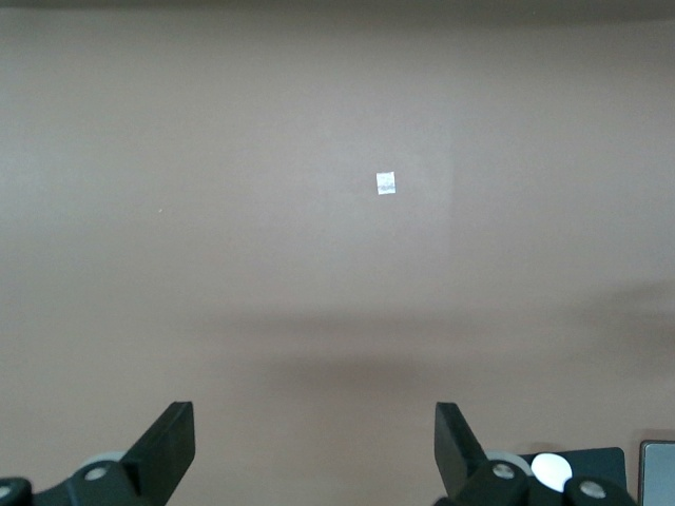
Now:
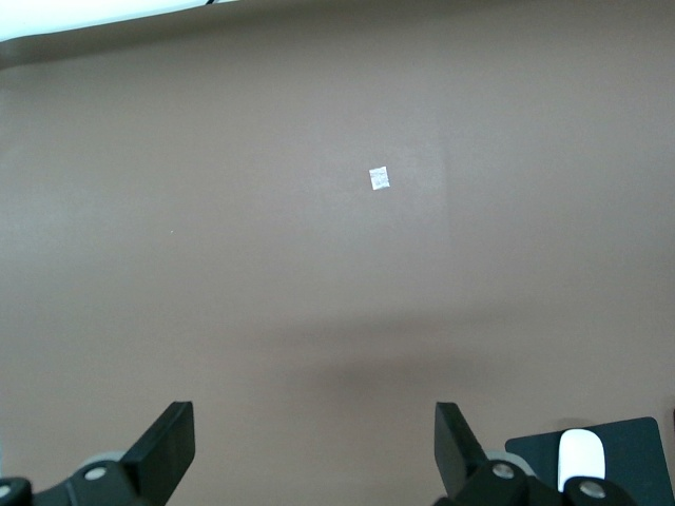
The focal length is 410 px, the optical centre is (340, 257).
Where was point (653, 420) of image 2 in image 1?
[620, 450]
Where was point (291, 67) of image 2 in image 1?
[309, 57]
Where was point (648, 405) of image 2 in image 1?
[617, 436]
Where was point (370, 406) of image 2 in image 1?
[349, 413]
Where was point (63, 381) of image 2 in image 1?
[19, 357]
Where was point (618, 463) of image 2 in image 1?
hidden
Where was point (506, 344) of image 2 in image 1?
[491, 364]
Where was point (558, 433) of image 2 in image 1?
[530, 456]
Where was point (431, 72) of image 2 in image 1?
[451, 83]
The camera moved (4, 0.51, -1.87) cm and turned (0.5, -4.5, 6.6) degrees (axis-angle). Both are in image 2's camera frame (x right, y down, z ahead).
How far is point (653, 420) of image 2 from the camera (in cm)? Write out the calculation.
Same point in image 1: (620, 450)
Lens distortion: small
With the camera's turn undone = (620, 450) rotated by (-0.5, 4.5, -6.6) degrees = (694, 429)
Parallax in x = 694 - 653 = 41 px
Pixels from centre = 694 - 340 = 354 px
Depth = (focal length * move right - pixels from centre * move ahead) / parallax = (410 * 4 - 354 * (-1.87)) / 41 = (1640 - (-661.98)) / 41 = 2301.98 / 41 = 56.1 cm
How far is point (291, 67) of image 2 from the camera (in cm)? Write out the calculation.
Same point in image 1: (309, 57)
Lens distortion: small
With the camera's turn undone = (309, 57) rotated by (-0.5, 4.5, -6.6) degrees = (319, 65)
Parallax in x = 319 - 291 = 28 px
Pixels from centre = 319 - 340 = -21 px
Depth = (focal length * move right - pixels from centre * move ahead) / parallax = (410 * 4 - (-21) * (-1.87)) / 28 = (1640 - 39.27) / 28 = 1600.73 / 28 = 57.2 cm
